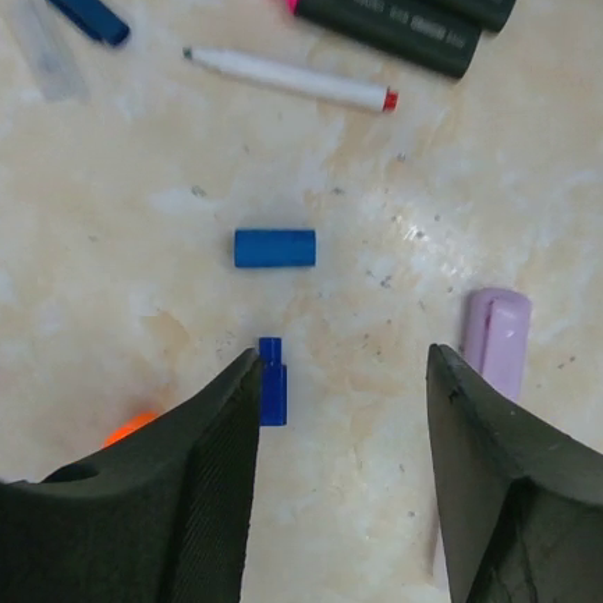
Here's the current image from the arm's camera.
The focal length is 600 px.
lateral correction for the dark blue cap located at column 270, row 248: Left.
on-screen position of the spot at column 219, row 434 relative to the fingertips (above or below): Below.
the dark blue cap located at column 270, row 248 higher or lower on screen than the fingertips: Higher.
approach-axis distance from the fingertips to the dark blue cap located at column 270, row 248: 7.8 cm.
